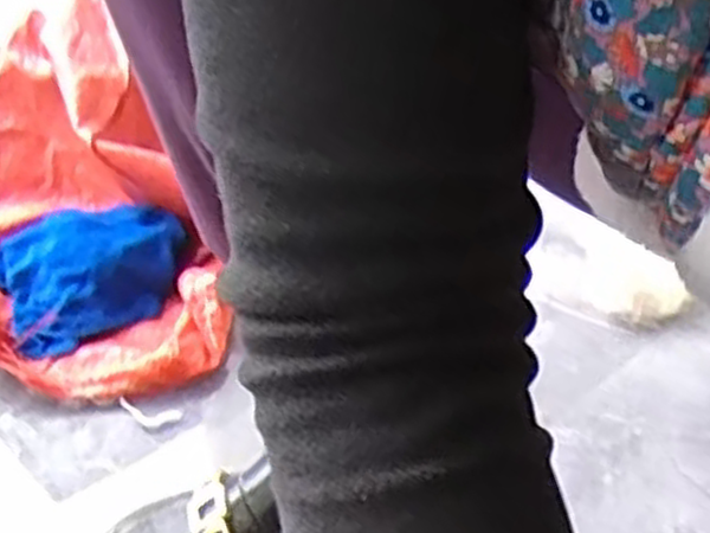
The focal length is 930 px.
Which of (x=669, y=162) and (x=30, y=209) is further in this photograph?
(x=30, y=209)

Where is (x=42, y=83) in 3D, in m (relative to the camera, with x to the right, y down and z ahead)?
(-0.310, -0.181, 0.924)

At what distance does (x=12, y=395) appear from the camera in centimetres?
72.0

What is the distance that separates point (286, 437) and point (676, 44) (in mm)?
136

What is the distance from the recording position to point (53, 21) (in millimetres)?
871

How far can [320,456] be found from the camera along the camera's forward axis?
0.24m

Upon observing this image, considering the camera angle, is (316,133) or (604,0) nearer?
(604,0)

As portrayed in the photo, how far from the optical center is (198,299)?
0.78 metres

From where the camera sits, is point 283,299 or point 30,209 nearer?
point 283,299

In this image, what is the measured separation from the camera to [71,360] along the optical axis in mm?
752

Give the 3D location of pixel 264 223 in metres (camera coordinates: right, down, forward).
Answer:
(-0.024, -0.011, 0.242)

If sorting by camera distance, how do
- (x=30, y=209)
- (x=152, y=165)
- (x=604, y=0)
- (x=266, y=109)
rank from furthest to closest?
(x=30, y=209)
(x=152, y=165)
(x=266, y=109)
(x=604, y=0)

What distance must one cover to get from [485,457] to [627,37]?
0.366ft

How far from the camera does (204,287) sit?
79.1 cm

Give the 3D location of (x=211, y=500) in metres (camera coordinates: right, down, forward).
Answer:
(-0.088, 0.142, 0.567)

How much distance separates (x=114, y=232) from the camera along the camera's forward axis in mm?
834

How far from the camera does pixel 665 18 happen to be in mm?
198

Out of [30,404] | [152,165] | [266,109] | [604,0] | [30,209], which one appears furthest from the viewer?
[30,209]

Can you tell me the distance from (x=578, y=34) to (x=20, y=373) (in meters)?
0.61

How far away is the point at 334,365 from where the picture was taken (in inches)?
9.42

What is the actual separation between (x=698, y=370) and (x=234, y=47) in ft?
2.09

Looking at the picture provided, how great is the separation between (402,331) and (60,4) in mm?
750
